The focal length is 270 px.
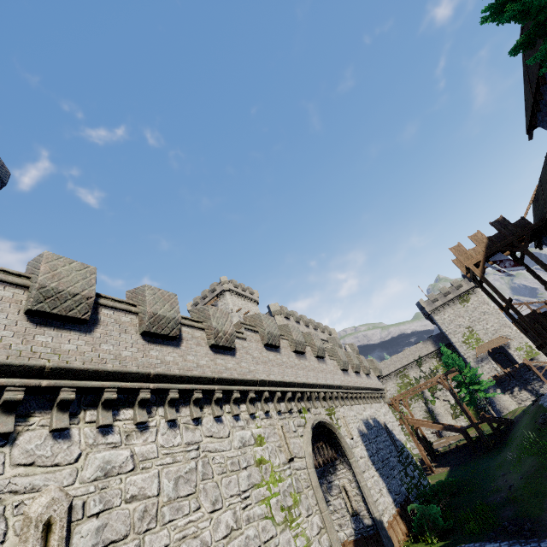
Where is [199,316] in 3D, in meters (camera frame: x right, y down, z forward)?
(-3.26, 1.90, 12.06)

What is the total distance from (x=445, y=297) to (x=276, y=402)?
54263mm

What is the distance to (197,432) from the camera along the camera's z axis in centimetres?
901

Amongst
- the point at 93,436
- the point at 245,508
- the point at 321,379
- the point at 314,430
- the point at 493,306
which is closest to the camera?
the point at 93,436

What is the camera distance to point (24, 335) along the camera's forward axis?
21.0ft

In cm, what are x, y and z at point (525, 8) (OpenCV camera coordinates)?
(840, -883, 912)

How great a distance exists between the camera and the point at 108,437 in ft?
22.8

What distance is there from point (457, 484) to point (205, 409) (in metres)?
23.5

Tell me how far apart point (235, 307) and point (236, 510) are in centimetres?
4444

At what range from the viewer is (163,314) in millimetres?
9523

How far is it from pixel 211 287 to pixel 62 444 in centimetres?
4937

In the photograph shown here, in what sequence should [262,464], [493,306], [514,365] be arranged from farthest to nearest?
[493,306] > [514,365] > [262,464]

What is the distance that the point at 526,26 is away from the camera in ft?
68.0

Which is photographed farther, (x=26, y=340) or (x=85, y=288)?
(x=85, y=288)

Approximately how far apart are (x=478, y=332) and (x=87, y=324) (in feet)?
202

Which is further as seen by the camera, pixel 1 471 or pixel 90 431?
pixel 90 431

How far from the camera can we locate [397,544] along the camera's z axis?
14078 millimetres

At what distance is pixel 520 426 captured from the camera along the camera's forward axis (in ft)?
78.7

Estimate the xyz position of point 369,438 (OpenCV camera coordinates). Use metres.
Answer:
(6.89, 11.85, 19.59)

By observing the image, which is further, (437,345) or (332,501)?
(437,345)

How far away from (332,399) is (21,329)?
1711 cm

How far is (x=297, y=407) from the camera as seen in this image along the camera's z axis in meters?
14.4

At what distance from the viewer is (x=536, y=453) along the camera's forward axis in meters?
15.4
